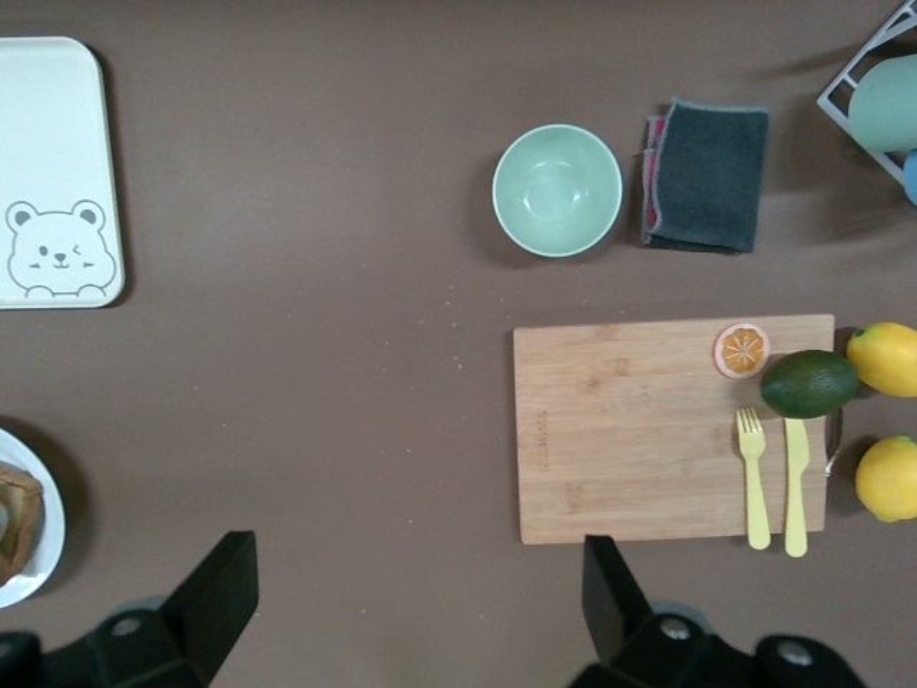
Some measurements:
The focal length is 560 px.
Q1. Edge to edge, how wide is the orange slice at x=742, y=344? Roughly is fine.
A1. About 57 millimeters.

